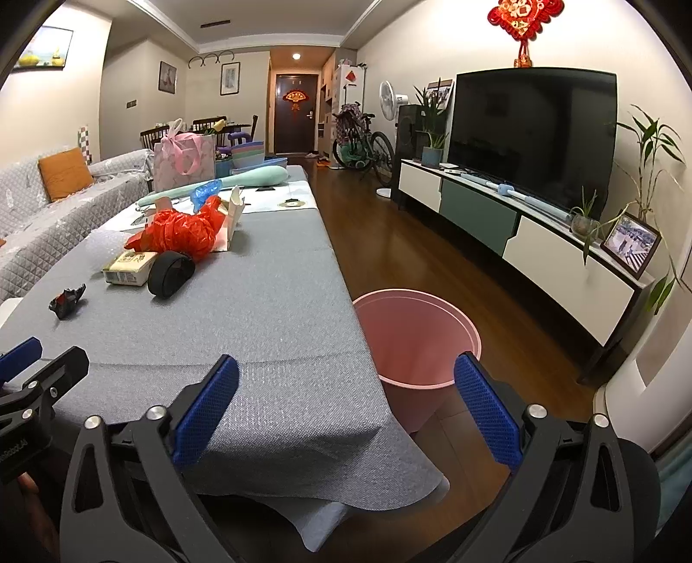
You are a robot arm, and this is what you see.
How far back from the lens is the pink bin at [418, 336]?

The camera is 22 inches from the pink bin at [418, 336].

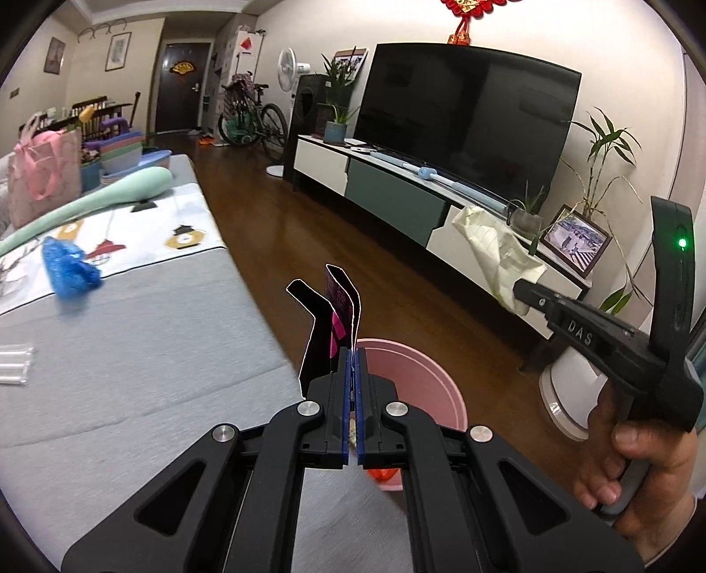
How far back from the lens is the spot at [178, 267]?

The camera is 11 inches from the spot at [178, 267].

